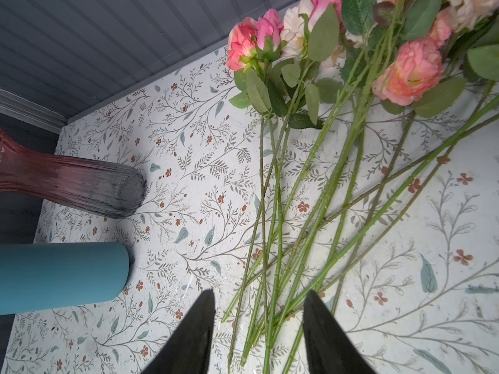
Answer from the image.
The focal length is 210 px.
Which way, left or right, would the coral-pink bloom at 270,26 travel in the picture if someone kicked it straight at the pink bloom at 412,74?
right
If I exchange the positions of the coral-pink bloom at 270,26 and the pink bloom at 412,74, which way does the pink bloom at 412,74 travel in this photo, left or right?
left
